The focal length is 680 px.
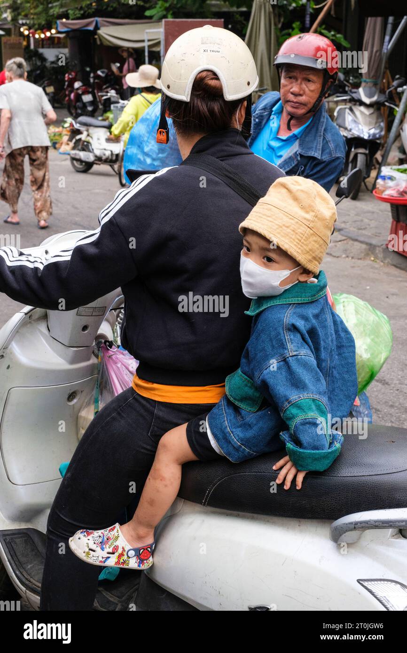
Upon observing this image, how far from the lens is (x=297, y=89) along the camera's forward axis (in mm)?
3080

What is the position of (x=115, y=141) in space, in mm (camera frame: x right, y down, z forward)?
(-1556, -3284, 12000)

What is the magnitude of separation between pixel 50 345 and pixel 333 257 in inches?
199

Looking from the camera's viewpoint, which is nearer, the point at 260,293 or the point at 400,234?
the point at 260,293

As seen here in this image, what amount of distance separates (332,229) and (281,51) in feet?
6.04

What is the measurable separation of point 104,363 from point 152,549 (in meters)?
0.68

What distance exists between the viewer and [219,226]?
1572 mm

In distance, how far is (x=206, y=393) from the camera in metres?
1.70

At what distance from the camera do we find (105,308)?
85.3 inches

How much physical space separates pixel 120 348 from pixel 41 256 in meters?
0.64

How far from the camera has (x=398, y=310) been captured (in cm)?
537

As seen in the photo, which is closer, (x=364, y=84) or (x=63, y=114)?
(x=364, y=84)

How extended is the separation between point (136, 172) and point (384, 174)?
4.78m

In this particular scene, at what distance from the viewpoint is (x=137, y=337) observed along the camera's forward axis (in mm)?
1658

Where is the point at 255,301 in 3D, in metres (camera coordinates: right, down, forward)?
(0.12, -0.06, 1.58)

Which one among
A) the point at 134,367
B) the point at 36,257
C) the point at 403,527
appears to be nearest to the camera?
the point at 403,527

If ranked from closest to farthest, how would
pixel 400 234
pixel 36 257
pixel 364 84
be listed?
1. pixel 36 257
2. pixel 400 234
3. pixel 364 84

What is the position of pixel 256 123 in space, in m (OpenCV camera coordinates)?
(0.26, -1.02, 3.38)

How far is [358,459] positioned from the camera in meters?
1.57

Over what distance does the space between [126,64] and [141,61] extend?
1.60 m

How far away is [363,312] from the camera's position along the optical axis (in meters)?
2.18

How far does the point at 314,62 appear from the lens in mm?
2992
